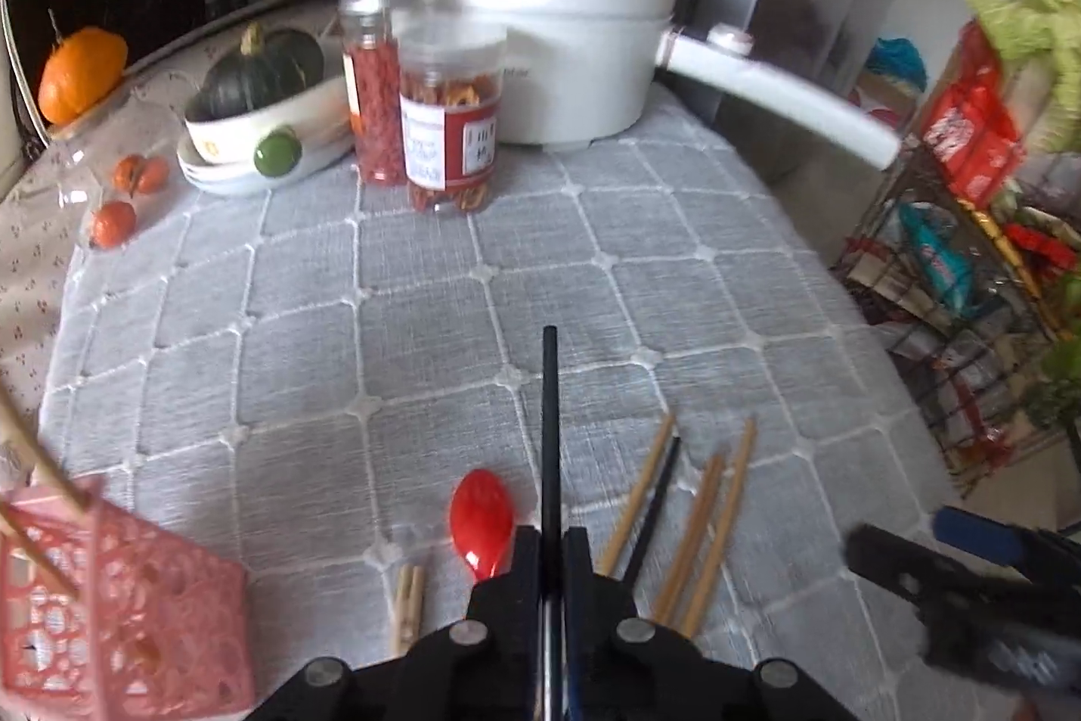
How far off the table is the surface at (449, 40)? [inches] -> 4.5 inches
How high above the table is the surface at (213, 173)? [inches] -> 1.4 inches
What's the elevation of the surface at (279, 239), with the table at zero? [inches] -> 0.0 inches
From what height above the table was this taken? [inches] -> 7.6 inches
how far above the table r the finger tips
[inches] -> 2.4 inches
